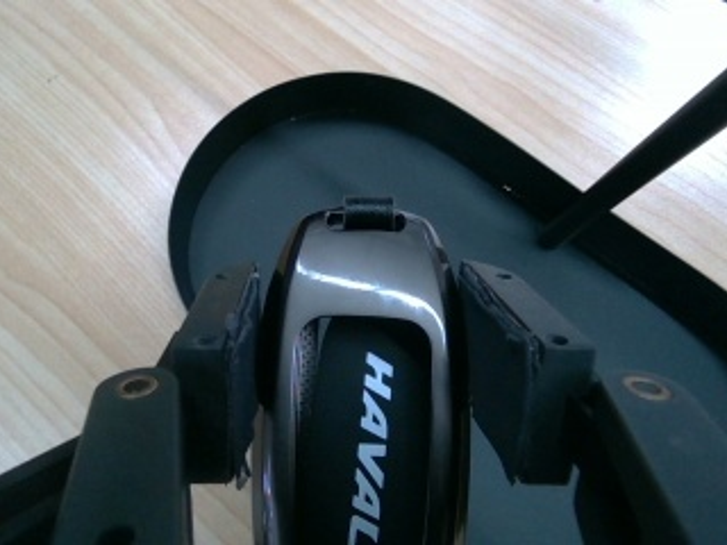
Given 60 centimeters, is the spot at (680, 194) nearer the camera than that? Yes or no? yes
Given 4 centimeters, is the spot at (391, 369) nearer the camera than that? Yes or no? no
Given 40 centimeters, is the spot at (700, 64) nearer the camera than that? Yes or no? yes
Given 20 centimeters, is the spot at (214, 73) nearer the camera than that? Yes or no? no
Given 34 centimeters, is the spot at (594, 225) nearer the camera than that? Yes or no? yes
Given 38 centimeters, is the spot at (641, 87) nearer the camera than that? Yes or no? yes
